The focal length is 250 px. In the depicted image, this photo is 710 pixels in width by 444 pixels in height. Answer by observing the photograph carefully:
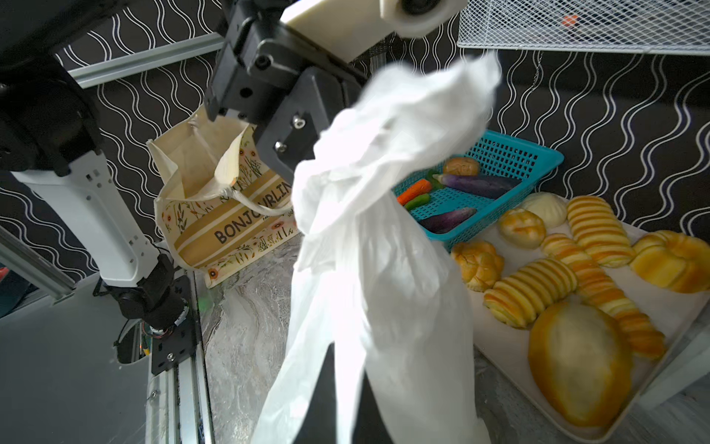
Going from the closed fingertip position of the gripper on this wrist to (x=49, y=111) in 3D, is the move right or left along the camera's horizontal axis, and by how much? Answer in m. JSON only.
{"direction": "left", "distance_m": 0.298}

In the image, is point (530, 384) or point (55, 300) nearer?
point (530, 384)

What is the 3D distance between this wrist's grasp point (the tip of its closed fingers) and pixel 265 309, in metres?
0.432

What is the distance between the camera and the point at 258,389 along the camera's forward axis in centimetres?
38.2

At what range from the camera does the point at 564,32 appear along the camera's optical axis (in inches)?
12.65

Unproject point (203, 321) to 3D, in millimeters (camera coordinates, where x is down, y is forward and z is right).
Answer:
(196, 490, -274)

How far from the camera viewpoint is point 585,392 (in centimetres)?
27.4

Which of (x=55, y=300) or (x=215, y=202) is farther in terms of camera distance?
(x=55, y=300)

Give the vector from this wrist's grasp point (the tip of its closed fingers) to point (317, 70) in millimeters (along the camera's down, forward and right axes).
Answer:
(-121, 35, -12)

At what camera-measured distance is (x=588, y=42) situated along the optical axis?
0.992 ft

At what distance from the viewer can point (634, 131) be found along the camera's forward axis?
1.322ft

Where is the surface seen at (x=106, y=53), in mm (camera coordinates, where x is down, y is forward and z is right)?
(-301, 489, -466)

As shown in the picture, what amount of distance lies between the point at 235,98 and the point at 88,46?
59.2 cm

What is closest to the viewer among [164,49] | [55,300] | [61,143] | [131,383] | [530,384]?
[61,143]

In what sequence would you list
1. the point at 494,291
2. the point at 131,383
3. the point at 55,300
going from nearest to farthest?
the point at 494,291, the point at 131,383, the point at 55,300

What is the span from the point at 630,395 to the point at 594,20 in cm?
41.7

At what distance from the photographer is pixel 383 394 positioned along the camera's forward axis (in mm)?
80

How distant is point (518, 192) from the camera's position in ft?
1.436

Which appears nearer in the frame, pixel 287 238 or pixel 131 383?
pixel 131 383

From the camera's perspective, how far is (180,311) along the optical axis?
1.586ft

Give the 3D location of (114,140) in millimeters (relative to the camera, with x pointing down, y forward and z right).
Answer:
(-159, 556, -512)

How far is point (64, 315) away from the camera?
1.838 feet

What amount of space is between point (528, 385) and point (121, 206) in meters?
0.591

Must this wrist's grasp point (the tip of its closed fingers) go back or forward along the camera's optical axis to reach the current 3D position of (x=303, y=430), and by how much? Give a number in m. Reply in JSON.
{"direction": "back", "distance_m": 0.036}

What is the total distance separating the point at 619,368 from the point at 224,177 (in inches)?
23.35

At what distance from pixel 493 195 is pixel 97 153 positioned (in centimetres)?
69.7

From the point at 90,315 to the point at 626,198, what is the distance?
109.4 centimetres
